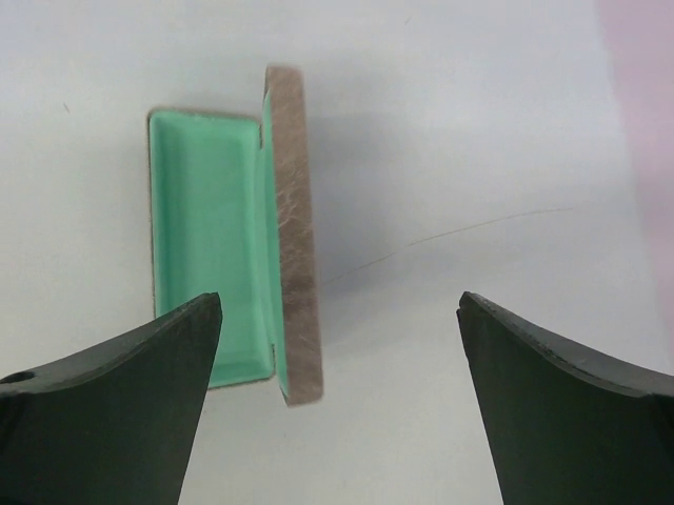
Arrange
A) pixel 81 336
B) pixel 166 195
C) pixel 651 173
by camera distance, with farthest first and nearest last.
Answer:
pixel 651 173, pixel 166 195, pixel 81 336

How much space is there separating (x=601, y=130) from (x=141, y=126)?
41.1 cm

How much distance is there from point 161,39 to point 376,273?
0.201 meters

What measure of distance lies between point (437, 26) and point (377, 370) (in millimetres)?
275

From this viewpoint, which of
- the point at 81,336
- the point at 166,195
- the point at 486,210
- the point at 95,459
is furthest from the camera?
the point at 486,210

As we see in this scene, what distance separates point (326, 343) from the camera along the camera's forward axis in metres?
0.271

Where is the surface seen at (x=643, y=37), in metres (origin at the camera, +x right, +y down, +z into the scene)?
(0.290, -0.209, 0.391)

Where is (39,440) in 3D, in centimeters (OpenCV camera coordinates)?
(-4.6, 2.8, 6.2)

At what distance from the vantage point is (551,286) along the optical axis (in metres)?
0.354

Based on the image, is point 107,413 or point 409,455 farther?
point 409,455

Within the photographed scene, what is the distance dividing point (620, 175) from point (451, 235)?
0.733 feet

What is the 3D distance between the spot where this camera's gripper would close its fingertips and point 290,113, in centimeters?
9.3

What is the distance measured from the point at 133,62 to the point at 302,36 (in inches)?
4.42

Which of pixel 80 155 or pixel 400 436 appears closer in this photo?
pixel 80 155

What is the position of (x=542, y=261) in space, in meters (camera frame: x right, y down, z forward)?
(0.173, 0.005, 0.353)

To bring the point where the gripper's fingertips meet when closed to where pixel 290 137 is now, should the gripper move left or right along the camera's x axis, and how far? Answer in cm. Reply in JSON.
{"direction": "left", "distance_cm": 2.2}

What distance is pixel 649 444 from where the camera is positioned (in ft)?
0.190

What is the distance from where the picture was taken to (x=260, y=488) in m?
0.246

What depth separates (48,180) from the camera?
218 millimetres

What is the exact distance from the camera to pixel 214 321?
0.143 m

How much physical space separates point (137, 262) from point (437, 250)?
0.204 m

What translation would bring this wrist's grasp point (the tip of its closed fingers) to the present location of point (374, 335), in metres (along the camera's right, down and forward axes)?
(0.024, 0.038, 0.135)

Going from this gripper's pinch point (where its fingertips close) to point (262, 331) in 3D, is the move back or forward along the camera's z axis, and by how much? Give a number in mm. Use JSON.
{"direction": "forward", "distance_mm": 104}

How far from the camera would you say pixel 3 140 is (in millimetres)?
212

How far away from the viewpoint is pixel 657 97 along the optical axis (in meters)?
0.389

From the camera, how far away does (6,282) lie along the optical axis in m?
0.207

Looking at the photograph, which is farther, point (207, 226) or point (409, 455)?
point (409, 455)
